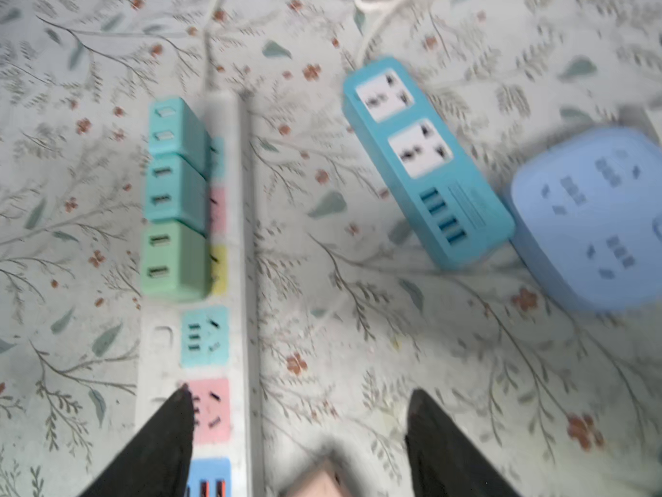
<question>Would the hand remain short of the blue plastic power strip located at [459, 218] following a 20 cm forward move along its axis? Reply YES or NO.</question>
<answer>NO.</answer>
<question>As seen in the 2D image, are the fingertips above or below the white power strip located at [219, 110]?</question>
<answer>Below.</answer>
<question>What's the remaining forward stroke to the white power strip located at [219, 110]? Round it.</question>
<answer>Roughly 22 cm.</answer>
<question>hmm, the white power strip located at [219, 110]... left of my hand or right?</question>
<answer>Left.</answer>
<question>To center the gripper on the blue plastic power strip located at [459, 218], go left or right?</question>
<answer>Right.</answer>
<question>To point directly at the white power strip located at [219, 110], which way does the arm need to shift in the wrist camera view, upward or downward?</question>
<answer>Up.</answer>
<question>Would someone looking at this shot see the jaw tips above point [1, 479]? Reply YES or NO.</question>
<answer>YES.</answer>
